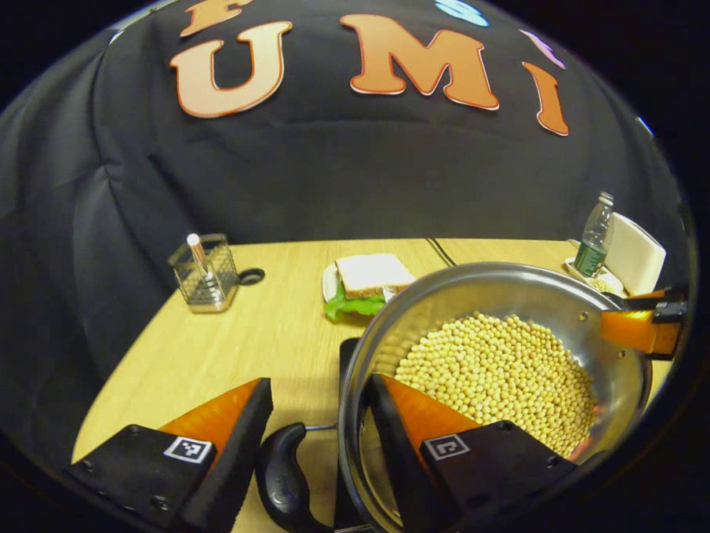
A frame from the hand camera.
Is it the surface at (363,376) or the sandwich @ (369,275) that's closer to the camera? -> the surface at (363,376)
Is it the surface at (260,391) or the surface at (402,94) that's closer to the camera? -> the surface at (260,391)
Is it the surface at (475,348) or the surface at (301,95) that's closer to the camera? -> the surface at (475,348)
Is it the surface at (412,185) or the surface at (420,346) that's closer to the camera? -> the surface at (420,346)
